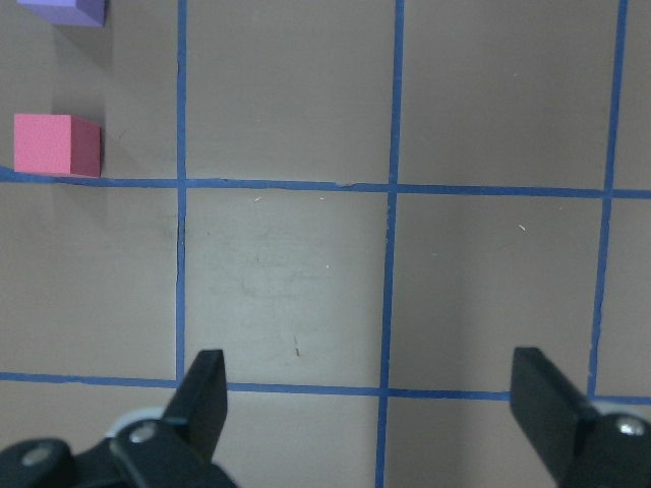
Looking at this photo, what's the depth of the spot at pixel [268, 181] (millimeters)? 537 mm
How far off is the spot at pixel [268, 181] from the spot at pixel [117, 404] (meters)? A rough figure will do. 0.32 m
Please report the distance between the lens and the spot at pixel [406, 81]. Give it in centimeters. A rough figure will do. 52 cm
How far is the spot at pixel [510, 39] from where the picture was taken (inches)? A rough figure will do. 20 in
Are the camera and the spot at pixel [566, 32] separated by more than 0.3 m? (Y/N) Y
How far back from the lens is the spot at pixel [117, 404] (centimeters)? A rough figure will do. 56 cm
